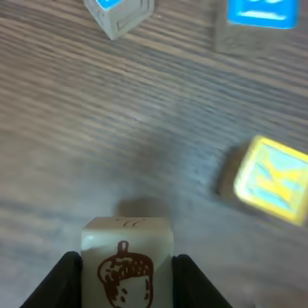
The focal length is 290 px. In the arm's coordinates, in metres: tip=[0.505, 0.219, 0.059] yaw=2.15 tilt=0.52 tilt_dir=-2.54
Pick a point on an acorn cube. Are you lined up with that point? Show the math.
Acorn cube: pixel (127, 270)
Where the gripper would land: (136, 269)
Error right in the picture ≈ -0.002 m
Error up in the picture ≈ 0.000 m
Picture right, in the arm's axes = (cos(yaw), sin(yaw)) = (cos(2.15), sin(2.15)) = (-0.547, 0.837)
Picture up, in the arm's axes = (-sin(yaw), cos(yaw)) = (-0.837, -0.547)
Move = error right * picture right + error up * picture up = -0.002 * (-0.547, 0.837) + 0.000 * (-0.837, -0.547) = (0.001, -0.002) m
New position = tip + move = (0.505, 0.219) + (0.001, -0.002) = (0.506, 0.217) m
Length of the move = sqrt(0.001^2 + (-0.002)^2) = 0.002 m
Lined up (within 0.02 m)? 0.002 < 0.02, so yes
